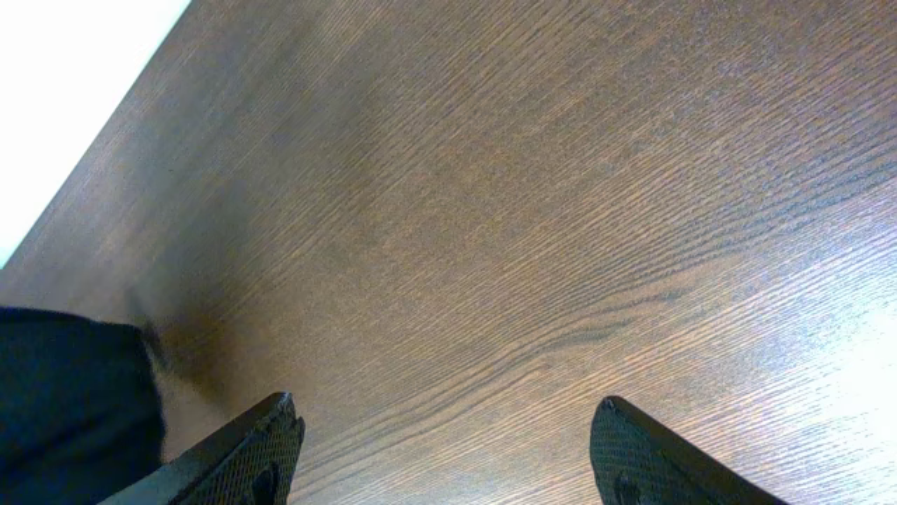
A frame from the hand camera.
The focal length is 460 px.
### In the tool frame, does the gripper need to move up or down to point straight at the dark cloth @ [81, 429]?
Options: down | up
down

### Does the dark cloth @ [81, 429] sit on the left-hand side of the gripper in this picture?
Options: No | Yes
Yes

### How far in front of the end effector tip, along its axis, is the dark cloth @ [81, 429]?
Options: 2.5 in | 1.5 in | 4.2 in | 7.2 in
7.2 in

